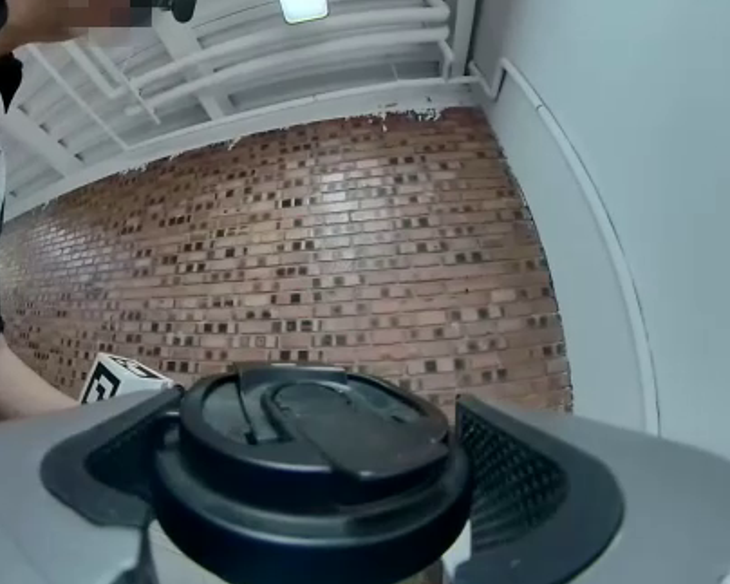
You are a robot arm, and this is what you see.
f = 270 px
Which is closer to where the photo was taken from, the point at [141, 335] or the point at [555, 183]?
point at [555, 183]
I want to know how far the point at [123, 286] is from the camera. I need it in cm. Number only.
116.4
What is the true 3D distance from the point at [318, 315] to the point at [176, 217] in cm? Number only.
101.2
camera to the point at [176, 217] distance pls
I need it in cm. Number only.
126.1
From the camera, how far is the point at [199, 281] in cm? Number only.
115.1
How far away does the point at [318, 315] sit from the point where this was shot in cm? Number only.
109.1
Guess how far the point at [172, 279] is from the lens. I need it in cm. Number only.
116.1
